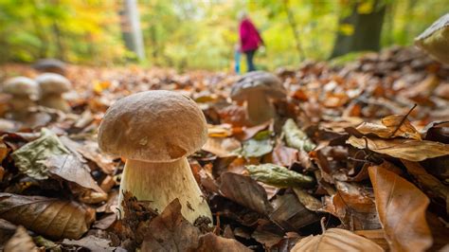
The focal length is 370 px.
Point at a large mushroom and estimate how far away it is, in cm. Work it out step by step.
Pixel: (157, 148)
Opposite edges: (134, 94), (190, 222)
Size in the image = √((190 − 134)² + (222 − 94)²) = 140 px
Actual size ≈ 12.4 cm
Distance = focal length × actual size / size in the image = 370 × 12.4 / 140 = 32.8 cm
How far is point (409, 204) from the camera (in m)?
0.271
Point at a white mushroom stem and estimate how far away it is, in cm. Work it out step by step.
Pixel: (165, 187)
Opposite edges: (123, 171), (206, 202)
Size in the image = √((206 − 123)² + (202 − 171)²) = 89 px
Actual size ≈ 8.5 cm
Distance = focal length × actual size / size in the image = 370 × 8.5 / 89 = 35.3 cm
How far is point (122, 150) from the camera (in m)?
0.315
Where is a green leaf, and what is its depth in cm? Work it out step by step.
Pixel: (279, 176)
Opposite edges: (246, 168), (314, 183)
Size in the image = √((314 − 246)² + (183 − 168)²) = 70 px
Actual size ≈ 7.4 cm
Distance = focal length × actual size / size in the image = 370 × 7.4 / 70 = 39.1 cm
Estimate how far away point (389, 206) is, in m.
0.279
